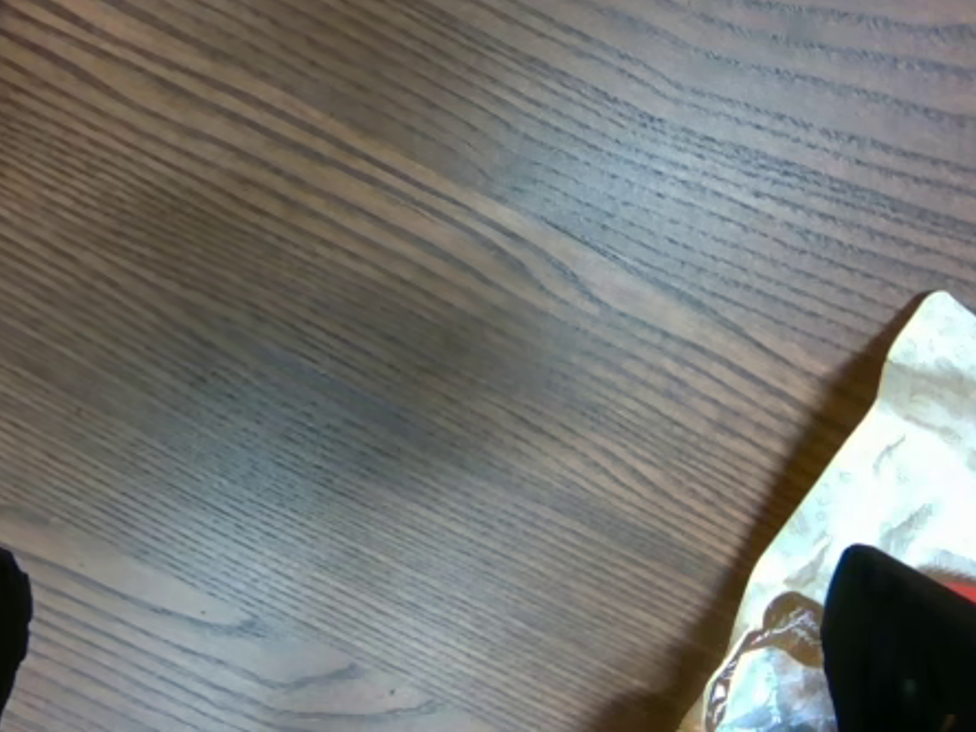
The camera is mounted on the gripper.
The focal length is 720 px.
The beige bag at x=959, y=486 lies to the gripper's right.
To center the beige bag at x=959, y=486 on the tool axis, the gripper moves 0.150 m right and 0.048 m down.
